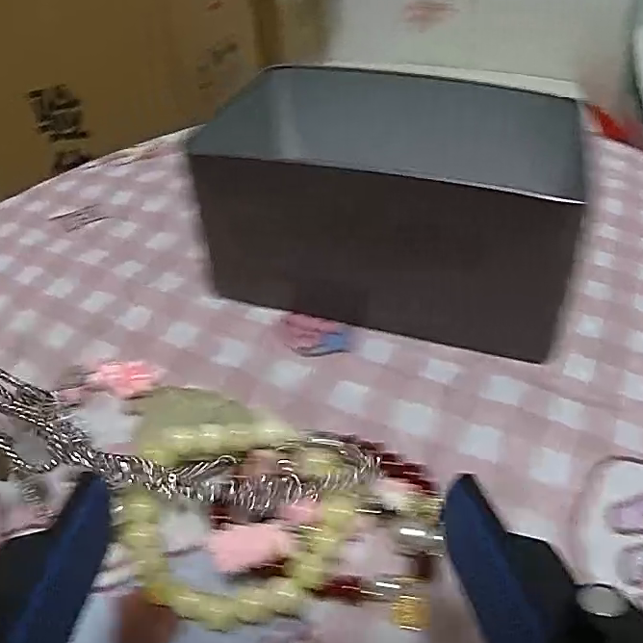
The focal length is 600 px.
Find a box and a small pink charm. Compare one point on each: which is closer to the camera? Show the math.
Box: at (418, 206), depth ≈ 17.7 cm
Small pink charm: at (241, 549), depth ≈ 14.7 cm
Compare the depths: 14.7 < 17.7
Closer: small pink charm
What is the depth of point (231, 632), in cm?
14.2
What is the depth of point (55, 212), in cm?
30.9
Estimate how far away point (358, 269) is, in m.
0.20
